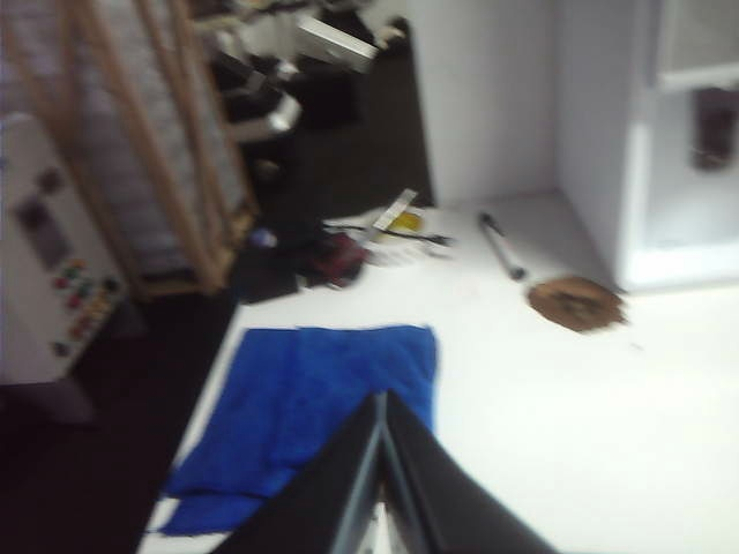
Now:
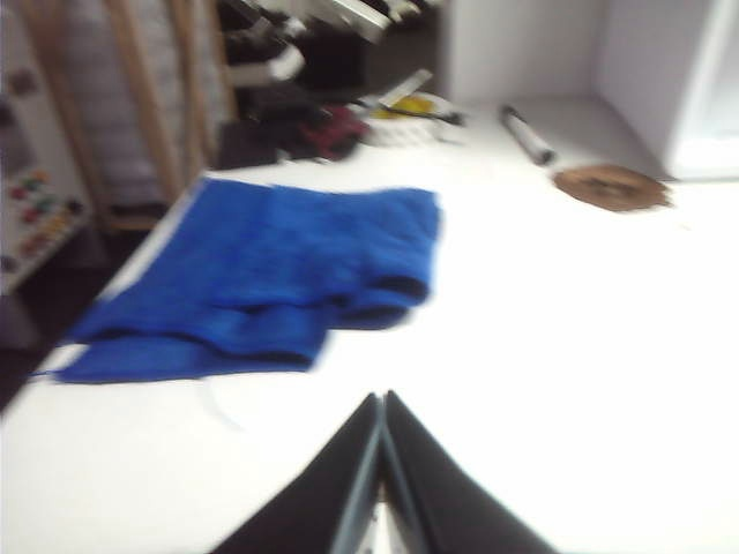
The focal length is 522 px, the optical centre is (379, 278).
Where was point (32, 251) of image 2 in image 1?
[79, 332]
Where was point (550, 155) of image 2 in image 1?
[522, 272]
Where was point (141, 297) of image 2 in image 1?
[212, 456]
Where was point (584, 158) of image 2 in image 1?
[552, 270]
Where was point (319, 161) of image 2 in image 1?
[331, 286]
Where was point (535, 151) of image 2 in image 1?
[510, 267]
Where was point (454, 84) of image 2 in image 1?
[438, 192]
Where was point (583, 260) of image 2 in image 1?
[550, 387]
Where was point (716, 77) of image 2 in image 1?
[650, 210]
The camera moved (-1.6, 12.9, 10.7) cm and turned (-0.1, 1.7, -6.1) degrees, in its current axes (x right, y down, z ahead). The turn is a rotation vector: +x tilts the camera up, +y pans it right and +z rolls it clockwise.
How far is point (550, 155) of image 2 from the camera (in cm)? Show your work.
In image 1: (522, 272)
Lens distortion: small
Without the rotation = (522, 272) rotated by (0.1, -1.7, 6.1) degrees = (505, 285)
Parallax in y = 285 - 155 = 130 px
Pixels from centre = 285 - 278 = 7 px
Depth = (focal length × move down - pixels from centre × move ahead) / parallax = (522 × 12.9 - 7 × 10.7) / 130 = (6733.8 - 74.9) / 130 = 6658.9 / 130 = 51.2 cm
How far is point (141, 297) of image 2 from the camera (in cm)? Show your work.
In image 1: (212, 456)
Lens distortion: small
Without the rotation = (212, 456) rotated by (0.1, -1.7, 6.1) degrees = (177, 437)
Parallax in y = 437 - 297 = 140 px
Pixels from centre = 437 - 278 = 159 px
Depth = (focal length × move down - pixels from centre × move ahead) / parallax = (522 × 12.9 - 159 × 10.7) / 140 = (6733.8 - 1701.3) / 140 = 5032.5 / 140 = 35.9 cm
